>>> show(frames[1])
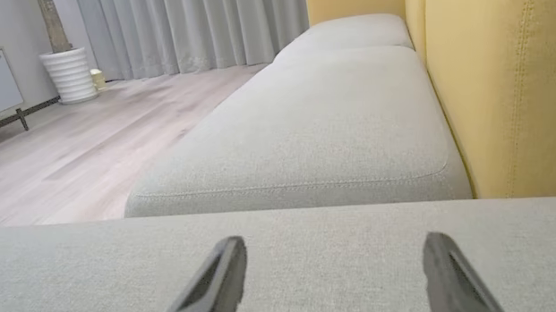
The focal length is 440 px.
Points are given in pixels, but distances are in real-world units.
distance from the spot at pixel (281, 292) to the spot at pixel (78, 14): 439.3 cm
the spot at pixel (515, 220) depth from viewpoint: 39.4 cm
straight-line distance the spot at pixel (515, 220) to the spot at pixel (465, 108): 36.5 cm
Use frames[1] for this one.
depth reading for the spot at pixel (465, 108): 72.0 cm
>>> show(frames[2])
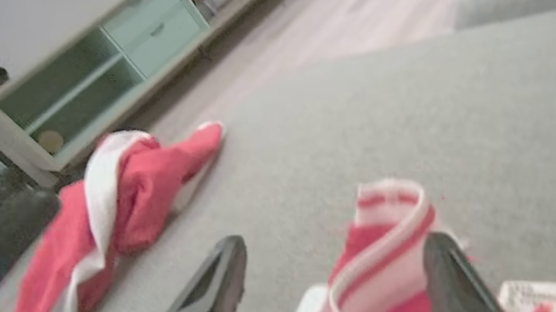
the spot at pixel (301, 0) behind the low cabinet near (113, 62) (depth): 38.3 cm
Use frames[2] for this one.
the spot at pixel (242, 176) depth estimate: 38.1 cm
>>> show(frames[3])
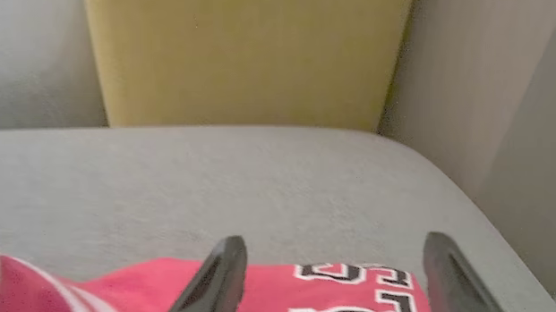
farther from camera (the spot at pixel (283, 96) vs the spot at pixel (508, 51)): the spot at pixel (283, 96)
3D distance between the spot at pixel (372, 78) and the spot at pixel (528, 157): 17.9 cm
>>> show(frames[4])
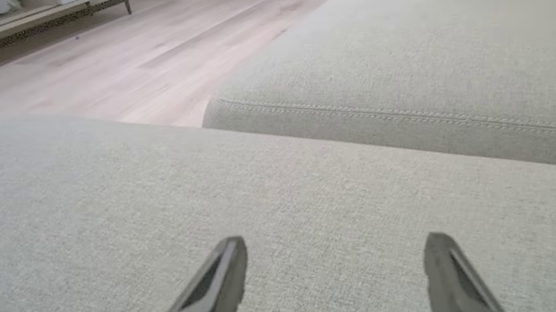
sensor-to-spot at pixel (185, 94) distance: 161.6 cm
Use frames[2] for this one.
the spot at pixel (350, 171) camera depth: 28.6 cm
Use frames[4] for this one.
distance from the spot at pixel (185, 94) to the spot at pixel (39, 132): 115.0 cm
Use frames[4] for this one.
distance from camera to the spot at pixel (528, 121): 43.3 cm
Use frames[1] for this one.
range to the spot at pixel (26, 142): 269.5 cm
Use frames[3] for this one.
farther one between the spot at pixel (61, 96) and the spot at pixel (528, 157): the spot at pixel (61, 96)
